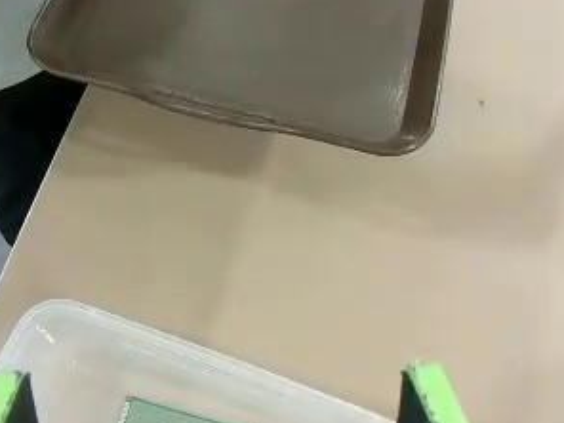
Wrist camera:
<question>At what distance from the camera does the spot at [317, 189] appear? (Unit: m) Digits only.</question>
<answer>0.665</answer>
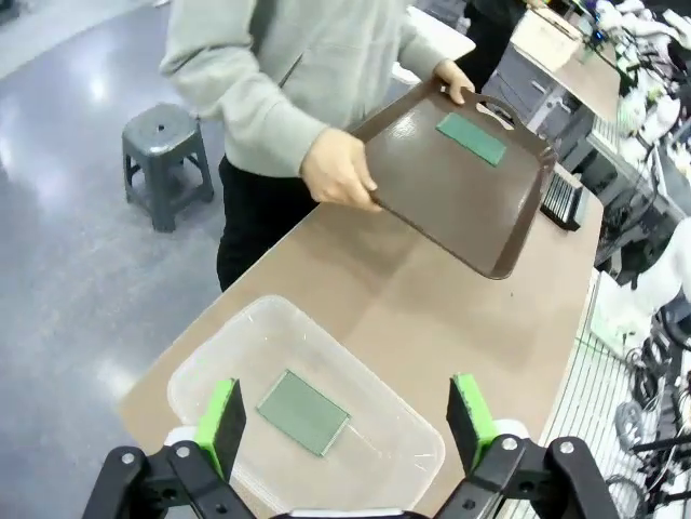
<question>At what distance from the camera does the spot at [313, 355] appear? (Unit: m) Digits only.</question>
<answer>0.583</answer>
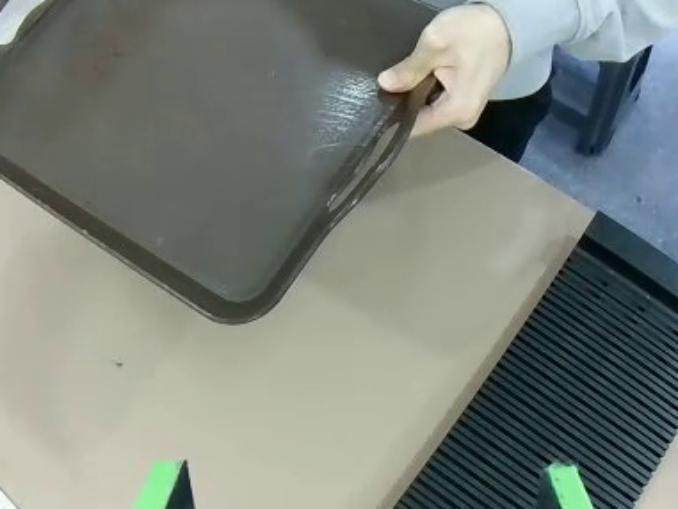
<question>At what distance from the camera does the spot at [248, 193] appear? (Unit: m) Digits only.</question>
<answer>0.451</answer>
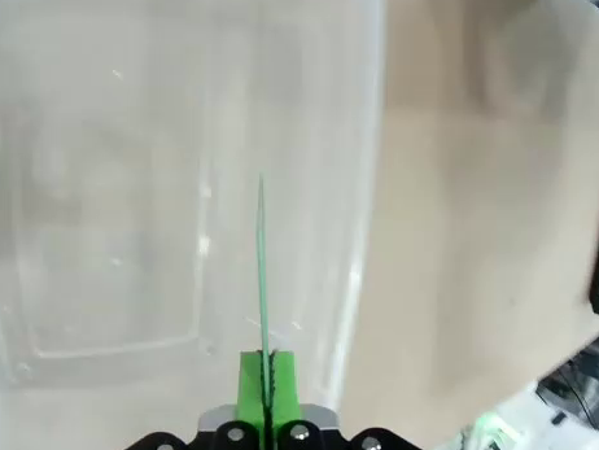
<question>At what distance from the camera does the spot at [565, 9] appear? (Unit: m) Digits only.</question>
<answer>0.492</answer>
